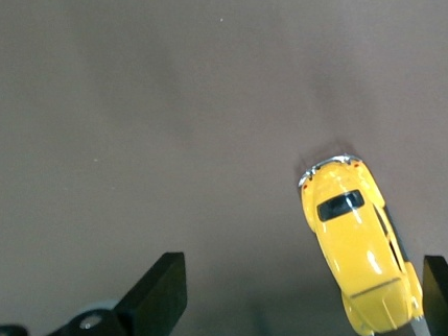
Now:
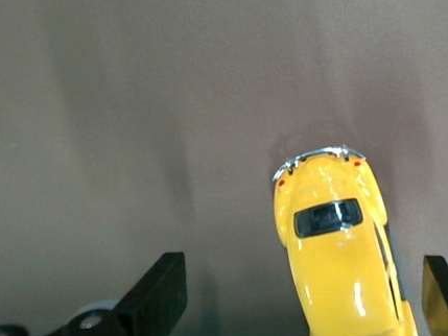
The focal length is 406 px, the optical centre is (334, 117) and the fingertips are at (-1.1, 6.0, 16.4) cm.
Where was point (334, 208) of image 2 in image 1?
[344, 198]
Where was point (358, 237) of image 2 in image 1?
[363, 215]
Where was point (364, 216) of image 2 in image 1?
[366, 200]
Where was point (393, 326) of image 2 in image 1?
[398, 275]
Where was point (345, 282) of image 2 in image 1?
[359, 249]
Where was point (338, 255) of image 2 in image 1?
[351, 230]
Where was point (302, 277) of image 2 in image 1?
[329, 251]
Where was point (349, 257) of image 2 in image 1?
[359, 230]
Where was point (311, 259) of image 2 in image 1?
[333, 235]
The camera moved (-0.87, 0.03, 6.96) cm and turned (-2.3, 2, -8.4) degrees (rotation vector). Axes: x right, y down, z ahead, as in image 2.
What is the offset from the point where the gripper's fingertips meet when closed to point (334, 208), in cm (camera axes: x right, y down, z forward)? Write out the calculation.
Same point in image 1: (344, 198)
Lens distortion: small
With the camera's turn undone = (344, 198) rotated by (2.3, -2, 8.4) degrees = (319, 181)
Parallax in y = 181 - 208 = -27 px
Pixels from centre = 181 - 117 = 64 px
Depth = (focal length * move down - pixels from centre * move ahead) / parallax = (406 * 0.03 - 64 * 6.96) / (-27) = (12.18 - 445.44) / (-27) = -433.26 / (-27) = 16.0 cm
Right of the camera = (x - centre x) * depth / focal length = (334 - 334) * 16.0 / 406 = 0.0 cm
Down from the camera = (y - centre y) * depth / focal length = (208 - 117) * 16.0 / 406 = 3.6 cm
Offset = (right, down, depth) - fingertips = (0.0, 3.6, 16.0) - (-1.1, 6.0, 16.4) = (1.1, -2.4, -0.4) cm
Between the fingers? no
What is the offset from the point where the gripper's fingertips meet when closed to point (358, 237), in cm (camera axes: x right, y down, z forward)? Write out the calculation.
Same point in image 1: (363, 215)
Lens distortion: small
With the camera's turn undone = (363, 215) rotated by (2.3, -2, 8.4) degrees = (335, 200)
Parallax in y = 200 - 237 = -37 px
Pixels from centre = 200 - 117 = 83 px
Depth = (focal length * move down - pixels from centre * move ahead) / parallax = (406 * 0.03 - 83 * 6.96) / (-37) = (12.18 - 577.68) / (-37) = -565.5 / (-37) = 15.3 cm
Right of the camera = (x - centre x) * depth / focal length = (358 - 334) * 15.3 / 406 = 0.9 cm
Down from the camera = (y - centre y) * depth / focal length = (237 - 117) * 15.3 / 406 = 4.5 cm
Offset = (right, down, depth) - fingertips = (0.9, 4.5, 15.3) - (-1.1, 6.0, 16.4) = (2.0, -1.5, -1.1) cm
Between the fingers? maybe
